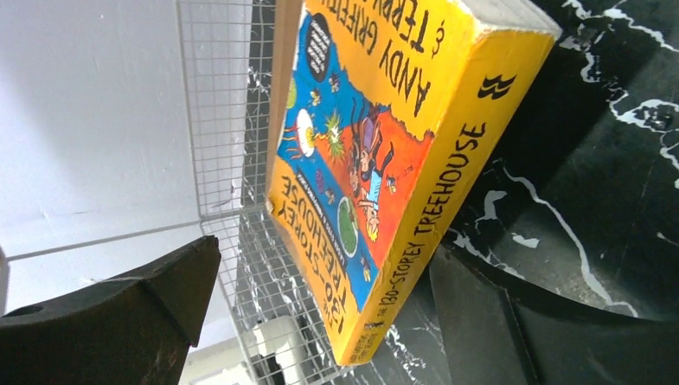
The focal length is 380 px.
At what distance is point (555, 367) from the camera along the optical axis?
63mm

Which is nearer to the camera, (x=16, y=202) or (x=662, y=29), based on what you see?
(x=662, y=29)

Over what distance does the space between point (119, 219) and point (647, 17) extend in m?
0.572

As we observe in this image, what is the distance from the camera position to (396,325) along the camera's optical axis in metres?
0.245

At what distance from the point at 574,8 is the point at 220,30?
0.349 meters

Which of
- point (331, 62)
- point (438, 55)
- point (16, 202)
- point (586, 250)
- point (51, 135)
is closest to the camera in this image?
point (438, 55)

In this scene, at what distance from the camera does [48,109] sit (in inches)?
14.93

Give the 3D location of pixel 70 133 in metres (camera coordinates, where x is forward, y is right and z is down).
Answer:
(0.404, -0.291, -0.064)

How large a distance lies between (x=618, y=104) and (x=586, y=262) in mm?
54

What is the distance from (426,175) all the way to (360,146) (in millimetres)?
37

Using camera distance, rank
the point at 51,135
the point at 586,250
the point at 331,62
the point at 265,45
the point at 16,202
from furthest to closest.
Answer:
the point at 16,202, the point at 51,135, the point at 265,45, the point at 331,62, the point at 586,250

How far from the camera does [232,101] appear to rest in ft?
1.484

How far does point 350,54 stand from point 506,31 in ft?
0.216

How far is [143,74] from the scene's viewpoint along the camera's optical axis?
1.297ft

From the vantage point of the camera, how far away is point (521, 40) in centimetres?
8.5

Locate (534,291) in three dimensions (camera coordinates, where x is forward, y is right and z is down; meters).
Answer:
(0.090, 0.047, 0.024)

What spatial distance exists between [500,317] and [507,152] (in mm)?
85

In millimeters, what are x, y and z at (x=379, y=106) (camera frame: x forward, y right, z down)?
(125, 13, -28)

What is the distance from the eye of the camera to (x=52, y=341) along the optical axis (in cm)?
6.2

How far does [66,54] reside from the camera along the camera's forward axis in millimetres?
353

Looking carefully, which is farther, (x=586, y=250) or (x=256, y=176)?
(x=256, y=176)

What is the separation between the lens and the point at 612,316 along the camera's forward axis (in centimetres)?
7.0

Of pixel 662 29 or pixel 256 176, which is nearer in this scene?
pixel 662 29
